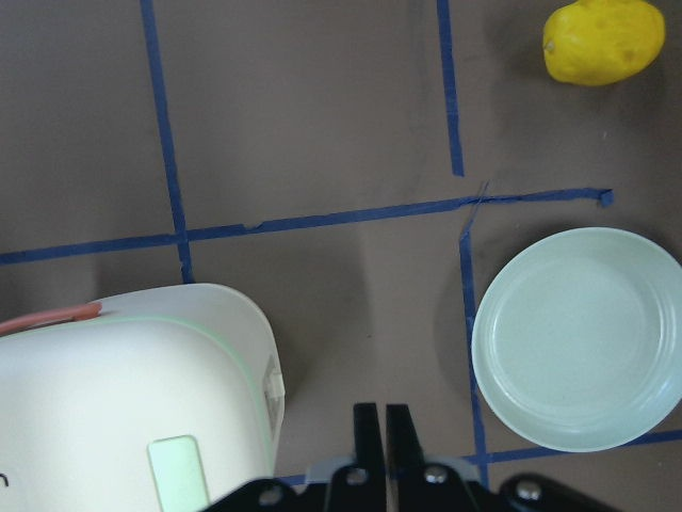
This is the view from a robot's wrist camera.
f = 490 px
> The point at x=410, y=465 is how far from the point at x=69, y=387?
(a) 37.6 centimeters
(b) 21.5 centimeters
b
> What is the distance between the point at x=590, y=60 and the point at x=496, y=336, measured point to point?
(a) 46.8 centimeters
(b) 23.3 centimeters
b
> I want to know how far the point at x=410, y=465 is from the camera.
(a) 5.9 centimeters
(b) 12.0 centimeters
b
